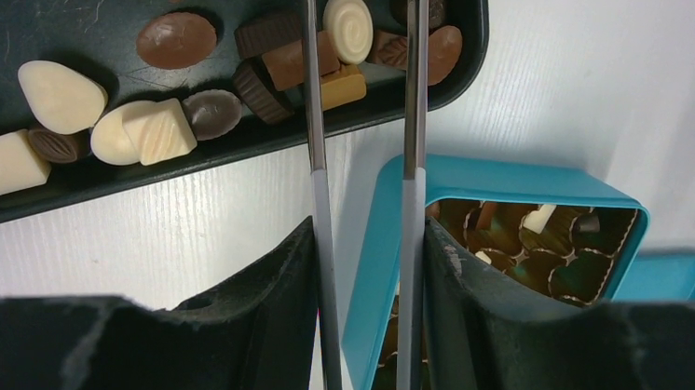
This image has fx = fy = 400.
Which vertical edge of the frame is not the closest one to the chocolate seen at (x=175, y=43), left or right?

right

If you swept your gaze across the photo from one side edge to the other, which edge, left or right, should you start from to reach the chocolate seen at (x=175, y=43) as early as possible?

left

